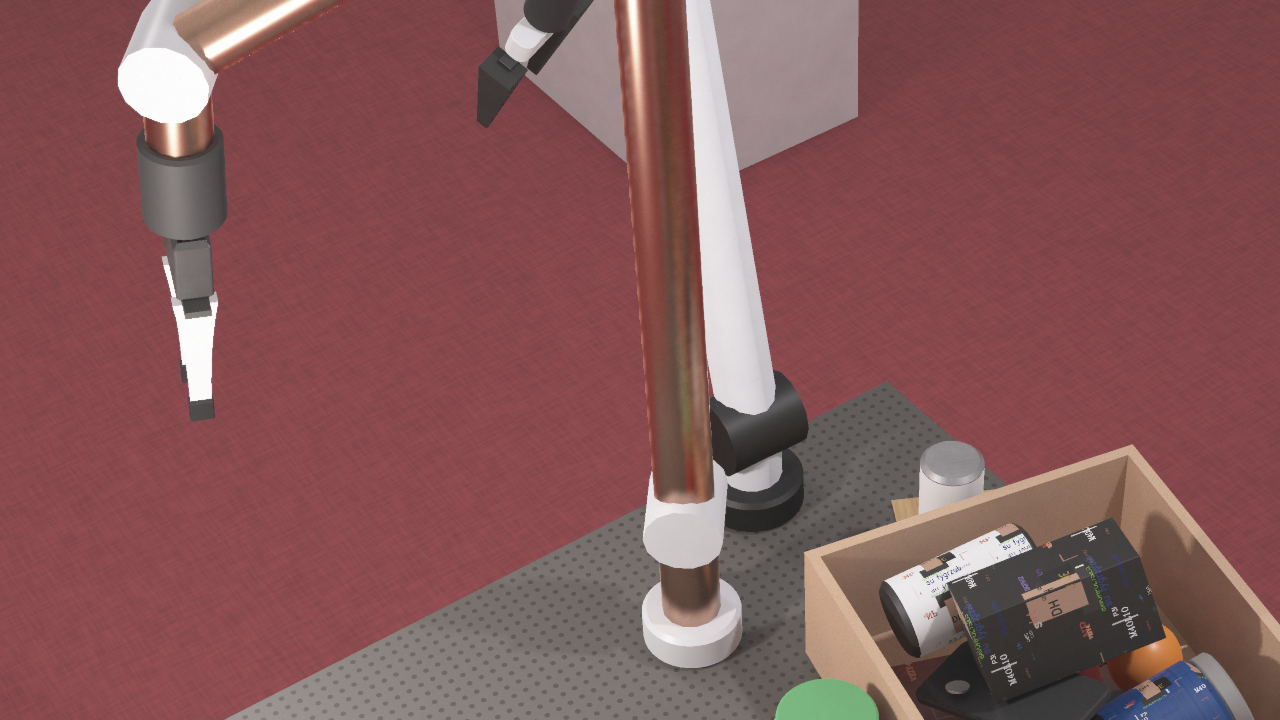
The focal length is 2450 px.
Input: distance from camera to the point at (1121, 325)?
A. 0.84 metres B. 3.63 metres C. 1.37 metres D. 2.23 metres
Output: B.
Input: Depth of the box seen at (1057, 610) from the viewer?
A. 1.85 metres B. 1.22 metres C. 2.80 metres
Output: A.
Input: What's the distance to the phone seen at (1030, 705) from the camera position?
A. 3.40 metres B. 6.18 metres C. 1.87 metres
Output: C.
